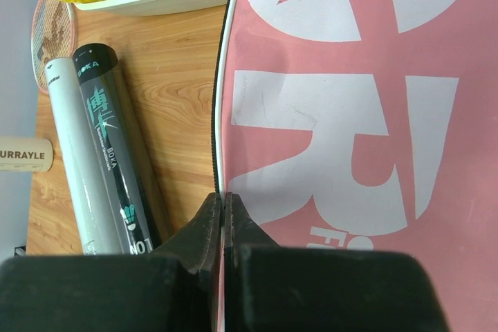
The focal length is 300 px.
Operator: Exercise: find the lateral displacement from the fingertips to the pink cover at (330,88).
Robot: 6.8 cm right or so.
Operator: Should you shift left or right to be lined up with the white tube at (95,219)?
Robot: I'd say left.
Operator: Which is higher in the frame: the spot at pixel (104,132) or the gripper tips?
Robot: In the frame, the spot at pixel (104,132) appears higher than the gripper tips.
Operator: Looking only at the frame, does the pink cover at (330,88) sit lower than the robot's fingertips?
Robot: No.
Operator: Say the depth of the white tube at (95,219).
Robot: The depth is 40.9 cm.
